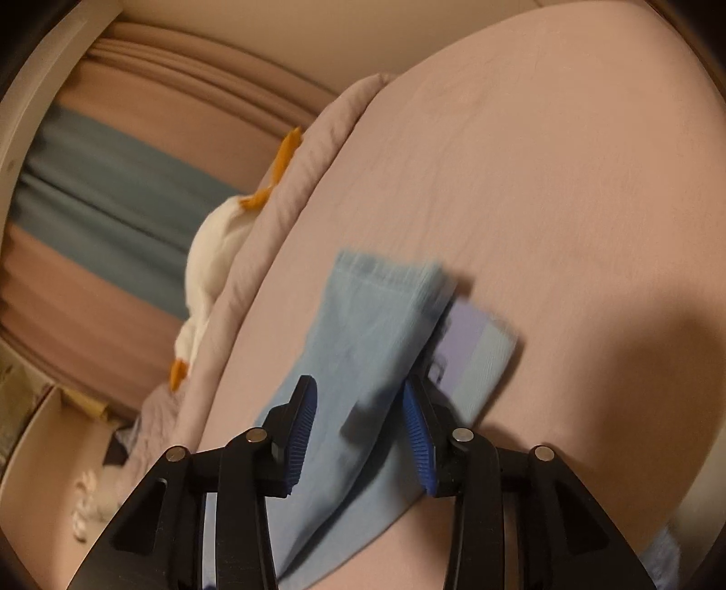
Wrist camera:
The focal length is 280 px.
Tell me how far into the scene the spot at (x=381, y=399) sits, measured from the camera. 120 mm
What distance is the spot at (x=228, y=266) from the camera at? 743 mm
how far away is the spot at (x=429, y=251) from the camera in this shot 147 mm
